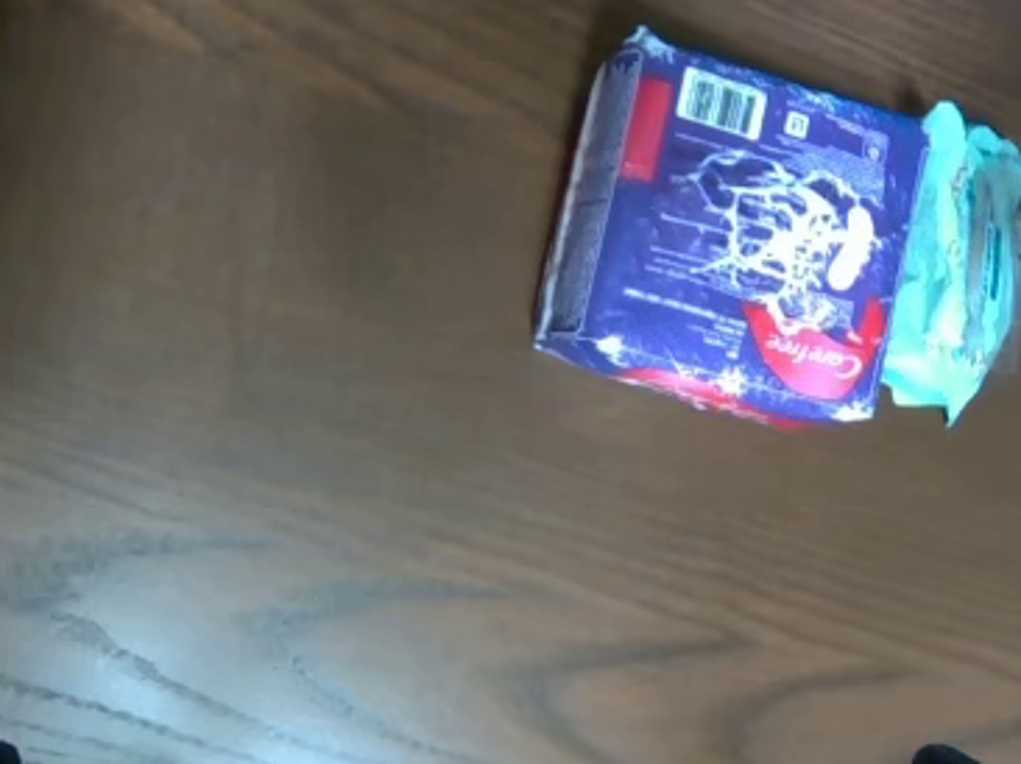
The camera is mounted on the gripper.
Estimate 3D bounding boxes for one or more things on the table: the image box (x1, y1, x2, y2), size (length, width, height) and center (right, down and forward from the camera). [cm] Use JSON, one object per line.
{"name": "purple box", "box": [536, 28, 926, 424], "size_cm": [12.7, 12.3, 6.1], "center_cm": [8.1, -5.1, 37.3]}

